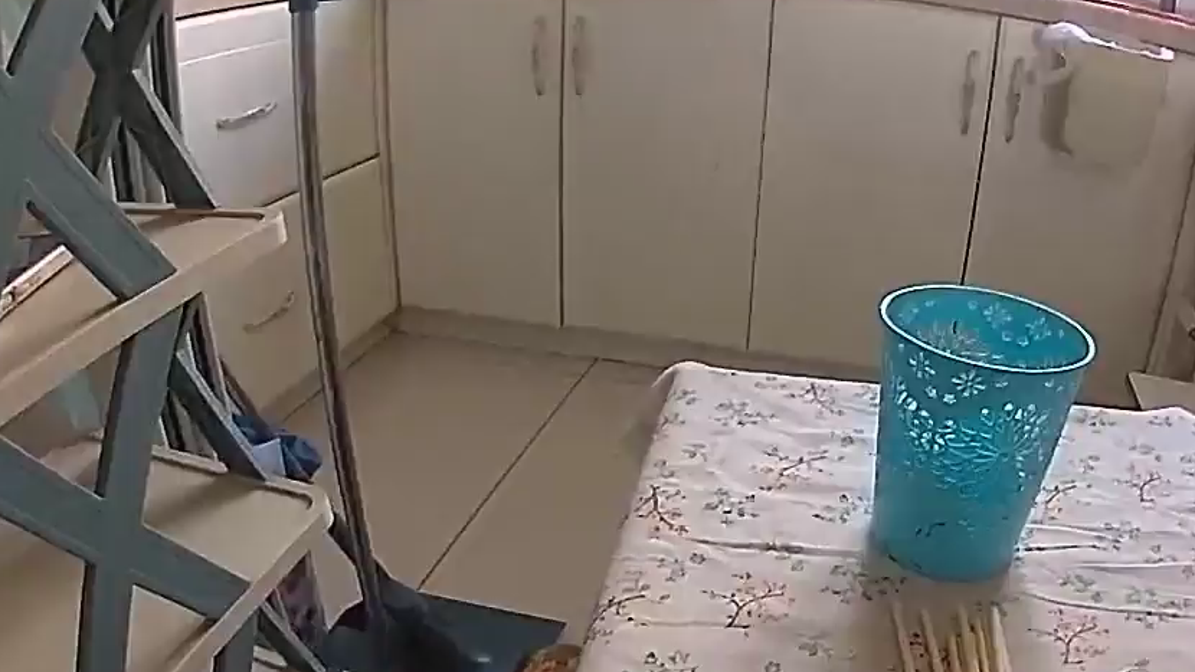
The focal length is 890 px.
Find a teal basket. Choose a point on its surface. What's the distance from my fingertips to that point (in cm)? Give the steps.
Where the fingertips would meet: at (729, 661), depth ≈ 13.1 cm
Teal basket: at (981, 374), depth ≈ 47.9 cm
Ahead = object depth - fingertip depth = 47.9 - 13.1 = 34.8 cm
Right of the fingertips ≈ 13.9 cm
Down from the fingertips ≈ -6.6 cm
Distance = √(ahead² + right² + down²) = √(34.8² + 13.9² + (-6.6)²) = 38.1 cm
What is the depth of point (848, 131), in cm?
143.3
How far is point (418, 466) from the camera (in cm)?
141.5
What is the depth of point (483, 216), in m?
1.645
